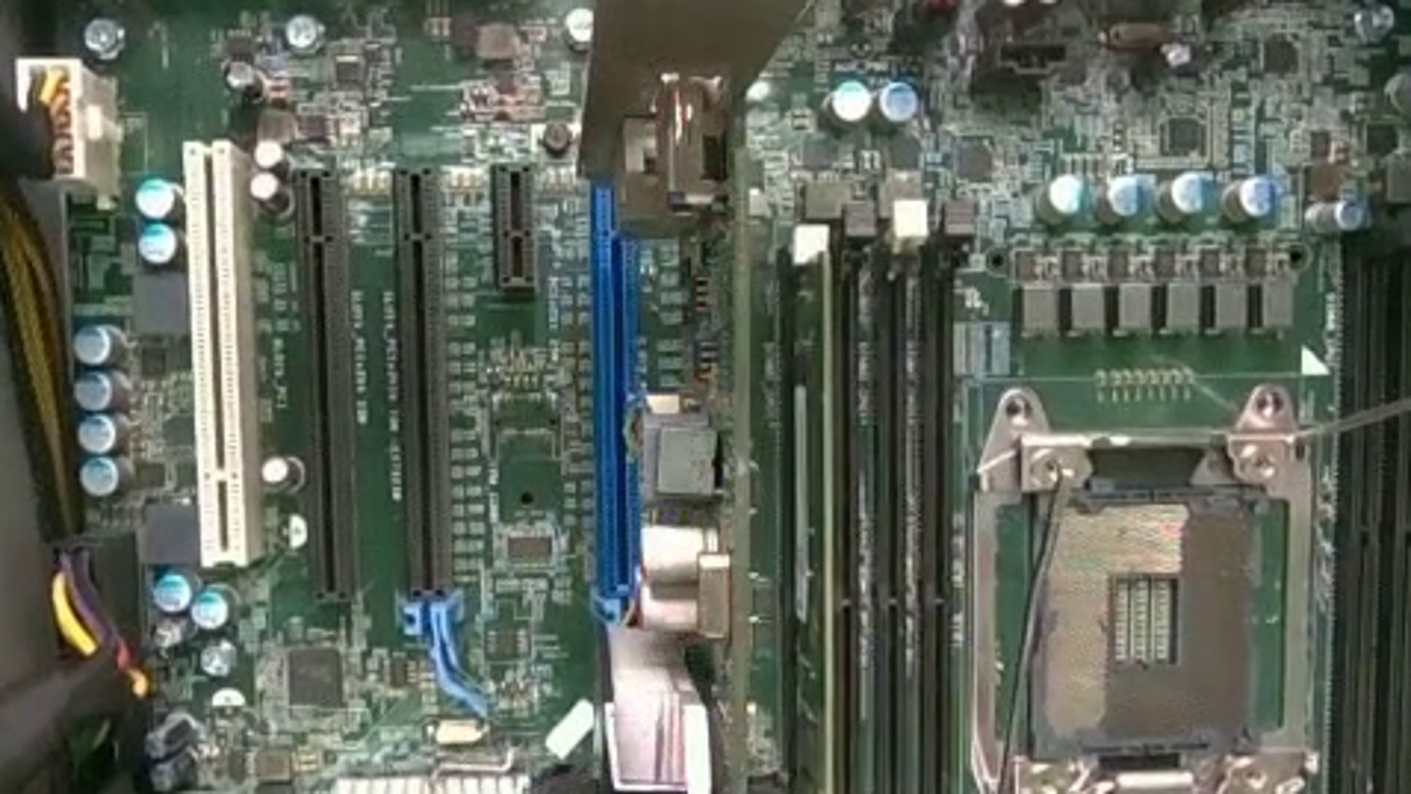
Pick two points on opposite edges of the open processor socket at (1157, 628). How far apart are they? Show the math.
True size ~ 7.7 cm
Endpoints: (969, 628), (1306, 628)
Apparent size = 1306 - 969 = 337 px
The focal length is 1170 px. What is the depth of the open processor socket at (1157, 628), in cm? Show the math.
Depth = focal length * true size / apparent size = 1170 * 7.7 / 337 = 26.7 cm
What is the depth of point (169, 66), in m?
0.242
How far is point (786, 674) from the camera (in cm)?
25.3
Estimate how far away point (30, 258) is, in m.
0.224
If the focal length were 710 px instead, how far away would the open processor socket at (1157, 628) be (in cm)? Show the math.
Depth = focal length * true size / apparent size = 710 * 7.7 / 337 = 16.2 cm
